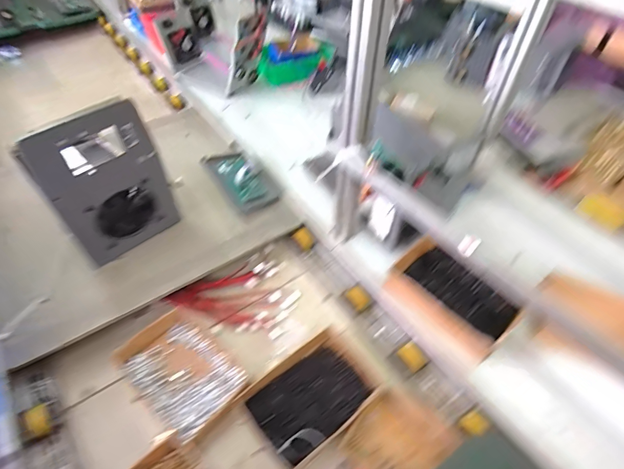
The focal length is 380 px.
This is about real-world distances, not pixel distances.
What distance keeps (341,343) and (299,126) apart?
669 millimetres

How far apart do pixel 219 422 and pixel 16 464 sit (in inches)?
11.23

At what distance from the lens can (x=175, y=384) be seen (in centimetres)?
69.3

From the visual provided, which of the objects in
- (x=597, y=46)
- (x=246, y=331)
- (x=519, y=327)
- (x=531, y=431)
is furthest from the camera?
(x=597, y=46)

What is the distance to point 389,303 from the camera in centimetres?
76.0

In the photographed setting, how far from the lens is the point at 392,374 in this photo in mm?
695

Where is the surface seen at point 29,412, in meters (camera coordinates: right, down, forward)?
(-0.448, 0.282, 0.604)

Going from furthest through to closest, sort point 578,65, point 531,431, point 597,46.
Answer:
point 578,65 → point 597,46 → point 531,431

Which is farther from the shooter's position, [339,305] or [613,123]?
[613,123]

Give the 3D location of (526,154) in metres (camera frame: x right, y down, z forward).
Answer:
(0.577, -0.216, 1.024)

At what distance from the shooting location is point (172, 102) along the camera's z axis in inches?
50.77

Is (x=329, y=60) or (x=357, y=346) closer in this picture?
(x=357, y=346)

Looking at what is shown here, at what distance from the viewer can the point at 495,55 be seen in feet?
4.169

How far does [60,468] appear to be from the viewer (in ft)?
1.933

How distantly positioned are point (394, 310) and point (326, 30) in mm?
1323

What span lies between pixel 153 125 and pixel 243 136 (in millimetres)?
261

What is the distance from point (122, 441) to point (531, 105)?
1.298m

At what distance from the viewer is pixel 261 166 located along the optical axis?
0.970 meters

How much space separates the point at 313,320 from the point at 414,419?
26.2cm

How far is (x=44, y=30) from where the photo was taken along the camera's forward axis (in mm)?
1578

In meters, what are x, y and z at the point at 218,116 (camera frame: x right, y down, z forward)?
(-0.281, -0.354, 1.146)

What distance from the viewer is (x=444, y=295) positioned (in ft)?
2.347
